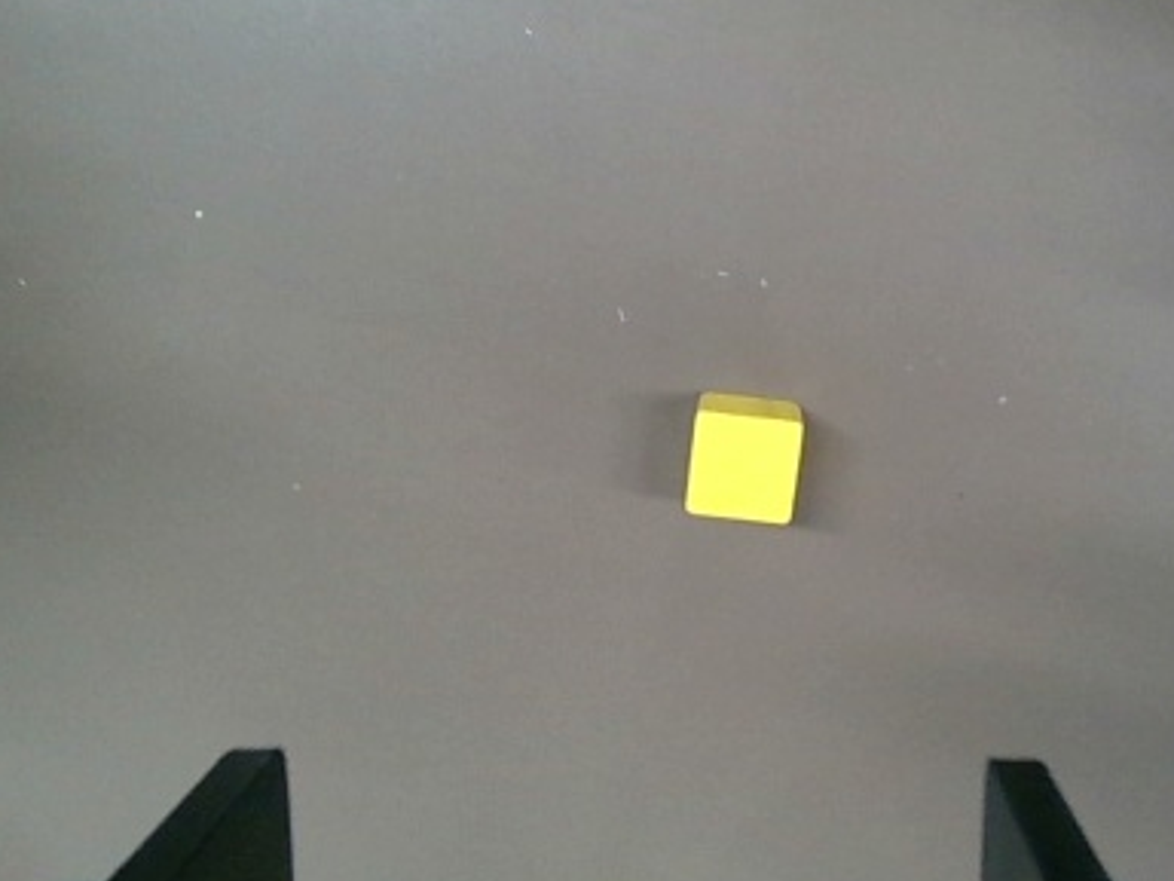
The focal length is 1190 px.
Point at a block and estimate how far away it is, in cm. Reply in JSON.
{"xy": [750, 460], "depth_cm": 55.3}
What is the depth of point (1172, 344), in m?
0.573
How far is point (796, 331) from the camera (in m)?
0.586
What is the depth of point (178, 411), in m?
0.614
